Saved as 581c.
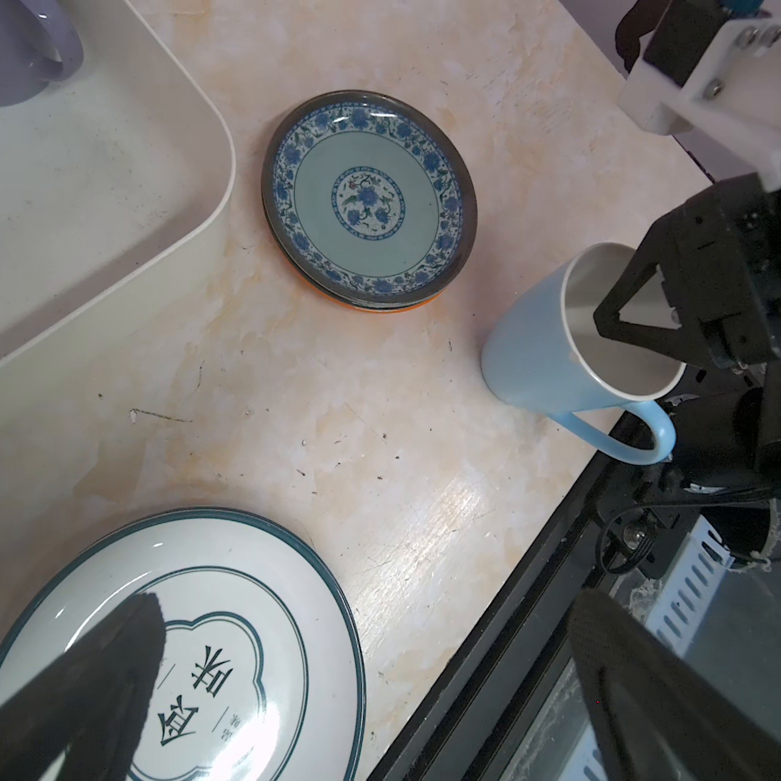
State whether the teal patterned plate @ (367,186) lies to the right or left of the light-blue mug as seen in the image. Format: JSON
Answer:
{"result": "left"}
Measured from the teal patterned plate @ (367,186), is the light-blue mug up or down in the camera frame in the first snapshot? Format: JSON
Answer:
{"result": "down"}
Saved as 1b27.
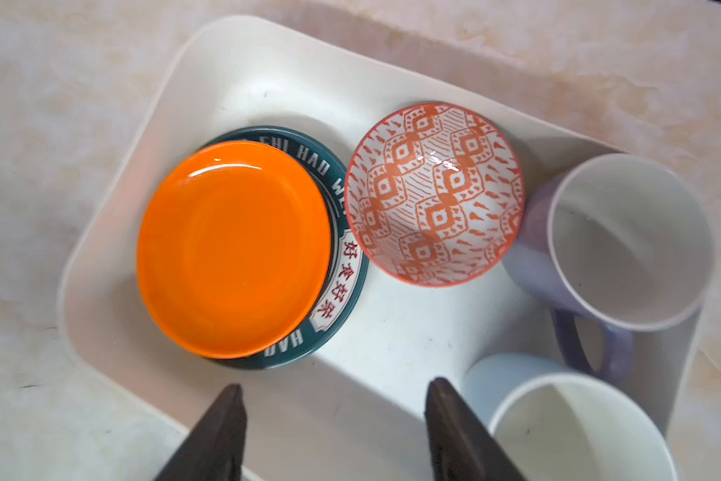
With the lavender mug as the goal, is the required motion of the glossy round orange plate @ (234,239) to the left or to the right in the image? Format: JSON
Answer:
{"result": "right"}
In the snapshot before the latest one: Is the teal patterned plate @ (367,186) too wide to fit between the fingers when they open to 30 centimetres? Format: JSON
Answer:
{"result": false}
